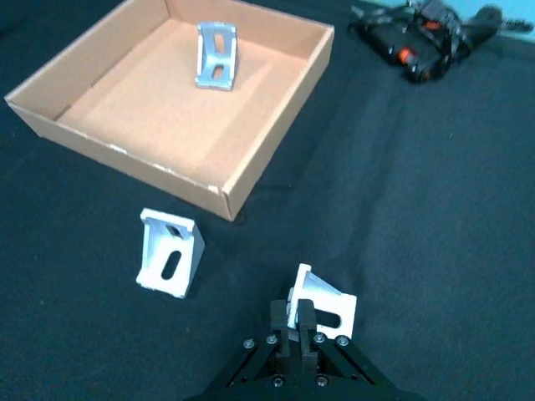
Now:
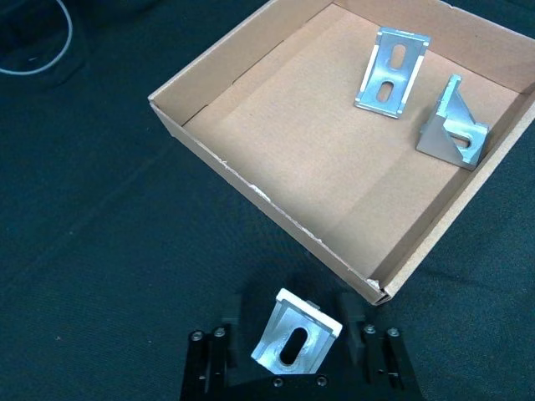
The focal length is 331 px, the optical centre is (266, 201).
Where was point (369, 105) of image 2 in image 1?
[207, 84]
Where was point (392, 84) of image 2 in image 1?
[222, 67]
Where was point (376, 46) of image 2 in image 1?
[200, 37]
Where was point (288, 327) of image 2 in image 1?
[162, 247]
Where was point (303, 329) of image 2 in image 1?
[178, 251]
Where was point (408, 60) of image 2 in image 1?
[227, 45]
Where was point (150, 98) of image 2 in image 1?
[6, 98]
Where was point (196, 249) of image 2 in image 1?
[77, 218]
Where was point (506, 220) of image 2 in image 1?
[317, 142]
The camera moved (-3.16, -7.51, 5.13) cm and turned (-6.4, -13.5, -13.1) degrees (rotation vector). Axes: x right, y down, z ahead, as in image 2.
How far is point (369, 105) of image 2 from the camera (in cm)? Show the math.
Match in image 1: (207, 84)
Lens distortion: small
Corrected for the turn = (207, 84) rotated by (6.4, 13.5, 13.1) degrees = (318, 39)
Parallax in y = 39 - 105 = -66 px
Pixels from centre = 39 - 201 = -162 px
Depth = (focal length × move down - pixels from centre × move ahead) / parallax = (331 × (-7.51) - (-162) × 5.13) / (-66) = (-2485.81 - (-831.06)) / (-66) = -1654.75 / (-66) = 25.1 cm
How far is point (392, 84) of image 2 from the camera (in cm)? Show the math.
Match in image 1: (222, 67)
Lens distortion: small
Corrected for the turn = (222, 67) rotated by (6.4, 13.5, 13.1) degrees = (338, 23)
Parallax in y = 23 - 84 = -61 px
Pixels from centre = 23 - 201 = -178 px
Depth = (focal length × move down - pixels from centre × move ahead) / parallax = (331 × (-7.51) - (-178) × 5.13) / (-61) = (-2485.81 - (-913.14)) / (-61) = -1572.67 / (-61) = 25.8 cm
